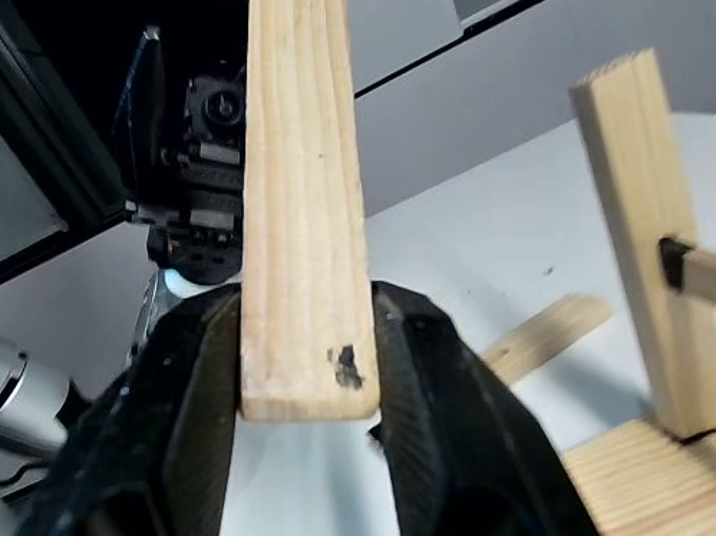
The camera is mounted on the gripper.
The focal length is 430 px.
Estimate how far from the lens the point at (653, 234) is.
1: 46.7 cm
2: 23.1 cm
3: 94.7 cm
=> 2
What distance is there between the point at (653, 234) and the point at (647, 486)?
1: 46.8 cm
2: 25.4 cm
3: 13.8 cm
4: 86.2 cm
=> 3
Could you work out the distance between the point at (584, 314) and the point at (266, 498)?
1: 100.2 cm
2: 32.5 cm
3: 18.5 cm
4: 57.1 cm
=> 2
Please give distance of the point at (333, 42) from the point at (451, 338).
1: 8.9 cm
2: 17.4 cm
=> 1
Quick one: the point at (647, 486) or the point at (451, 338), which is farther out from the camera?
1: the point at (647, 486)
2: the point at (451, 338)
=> 1
